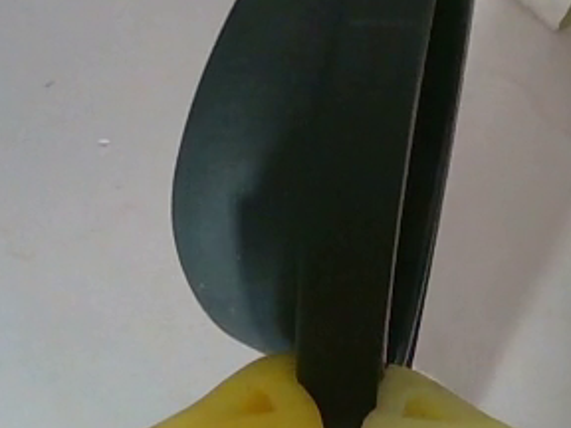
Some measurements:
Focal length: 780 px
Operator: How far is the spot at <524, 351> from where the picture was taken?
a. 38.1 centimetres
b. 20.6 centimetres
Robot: a
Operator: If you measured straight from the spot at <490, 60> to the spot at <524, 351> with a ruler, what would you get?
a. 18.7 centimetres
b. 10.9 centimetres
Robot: a
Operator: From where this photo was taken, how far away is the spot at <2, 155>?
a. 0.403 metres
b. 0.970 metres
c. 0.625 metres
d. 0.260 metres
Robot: a
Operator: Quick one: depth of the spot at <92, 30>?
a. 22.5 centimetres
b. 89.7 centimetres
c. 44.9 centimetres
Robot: c
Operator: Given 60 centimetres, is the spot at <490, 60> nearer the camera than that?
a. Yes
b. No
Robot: a
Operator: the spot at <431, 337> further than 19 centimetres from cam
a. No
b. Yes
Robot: b
